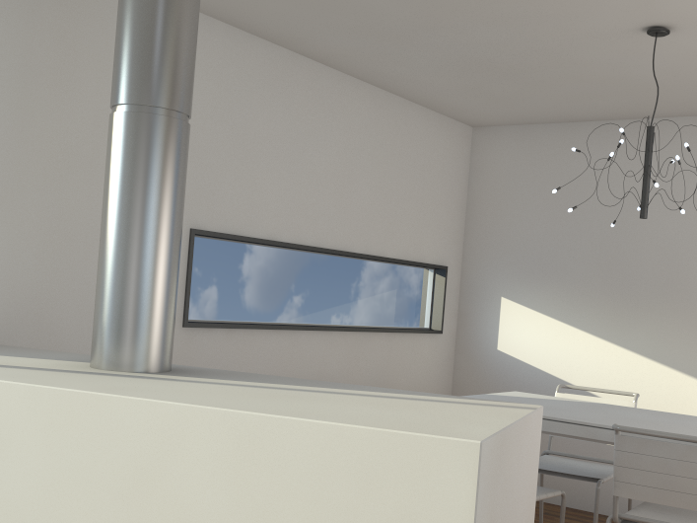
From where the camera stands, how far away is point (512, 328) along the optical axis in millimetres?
5140

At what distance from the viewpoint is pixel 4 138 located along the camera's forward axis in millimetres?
3019

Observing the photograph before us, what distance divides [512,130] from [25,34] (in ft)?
9.86

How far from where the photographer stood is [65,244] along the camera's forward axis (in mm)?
3208

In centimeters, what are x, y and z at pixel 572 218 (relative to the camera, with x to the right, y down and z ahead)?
(129, -25, 496)

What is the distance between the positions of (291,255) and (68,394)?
7.79 ft

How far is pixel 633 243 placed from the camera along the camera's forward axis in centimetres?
473

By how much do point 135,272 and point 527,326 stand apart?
3.14 m

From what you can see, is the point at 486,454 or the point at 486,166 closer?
the point at 486,454

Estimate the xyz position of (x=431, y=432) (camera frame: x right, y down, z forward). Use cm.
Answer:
(16, 33, 168)

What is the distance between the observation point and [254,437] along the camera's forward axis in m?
1.79

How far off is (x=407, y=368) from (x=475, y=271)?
2.60ft

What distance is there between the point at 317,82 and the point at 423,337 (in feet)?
5.40

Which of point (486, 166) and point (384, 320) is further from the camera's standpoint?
point (486, 166)

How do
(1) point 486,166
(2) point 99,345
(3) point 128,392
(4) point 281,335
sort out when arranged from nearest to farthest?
(3) point 128,392 → (2) point 99,345 → (4) point 281,335 → (1) point 486,166

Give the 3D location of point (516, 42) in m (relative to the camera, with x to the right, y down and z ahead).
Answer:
(0.70, -0.91, 3.64)

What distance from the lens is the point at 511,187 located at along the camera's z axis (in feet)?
17.1

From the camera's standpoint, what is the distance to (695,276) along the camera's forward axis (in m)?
4.50

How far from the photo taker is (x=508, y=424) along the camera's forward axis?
6.15 feet

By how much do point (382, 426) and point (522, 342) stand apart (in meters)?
3.51

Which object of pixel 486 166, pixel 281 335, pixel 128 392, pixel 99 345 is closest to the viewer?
pixel 128 392

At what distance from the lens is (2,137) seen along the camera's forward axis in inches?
119

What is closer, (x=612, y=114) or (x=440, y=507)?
(x=440, y=507)
